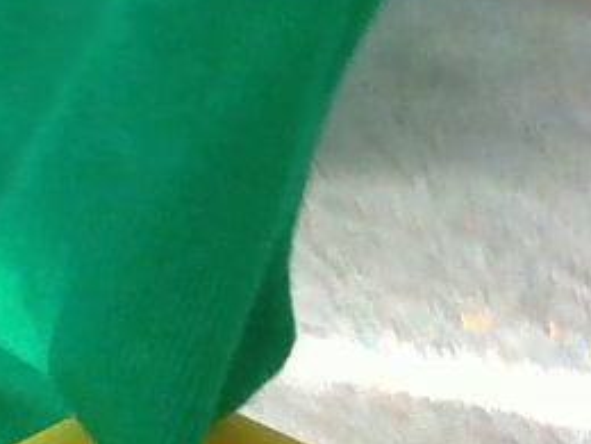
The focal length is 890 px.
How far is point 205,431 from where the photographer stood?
82 millimetres

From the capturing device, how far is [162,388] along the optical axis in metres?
0.083

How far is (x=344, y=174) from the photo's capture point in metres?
0.167

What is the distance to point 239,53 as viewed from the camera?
0.463ft

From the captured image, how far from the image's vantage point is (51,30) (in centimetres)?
17.4

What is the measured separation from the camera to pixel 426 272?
0.541 feet

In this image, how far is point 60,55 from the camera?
172 mm

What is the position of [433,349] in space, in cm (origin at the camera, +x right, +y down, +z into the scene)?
(2.4, 2.2, 16.8)

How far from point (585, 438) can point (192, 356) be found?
95 millimetres

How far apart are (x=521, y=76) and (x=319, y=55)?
1.30 inches

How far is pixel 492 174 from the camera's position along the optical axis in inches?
6.12

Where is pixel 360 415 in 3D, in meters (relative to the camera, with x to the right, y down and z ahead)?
(0.011, 0.036, 0.178)

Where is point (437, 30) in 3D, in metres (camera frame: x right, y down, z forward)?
(0.024, -0.032, 0.153)

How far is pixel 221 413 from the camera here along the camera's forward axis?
0.092 metres
